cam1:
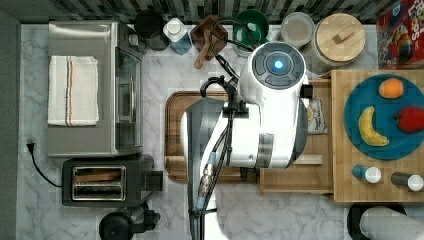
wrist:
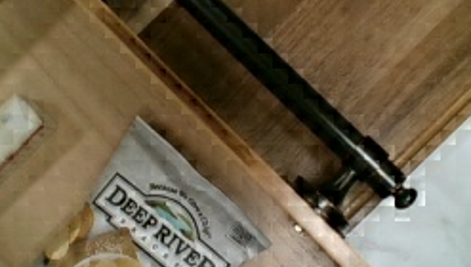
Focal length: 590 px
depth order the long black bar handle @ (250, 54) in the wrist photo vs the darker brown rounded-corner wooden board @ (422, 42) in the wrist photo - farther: The darker brown rounded-corner wooden board
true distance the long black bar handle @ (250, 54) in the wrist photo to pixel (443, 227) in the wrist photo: 196 millimeters
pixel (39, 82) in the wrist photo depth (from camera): 451 millimeters
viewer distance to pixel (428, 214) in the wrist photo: 439 millimeters
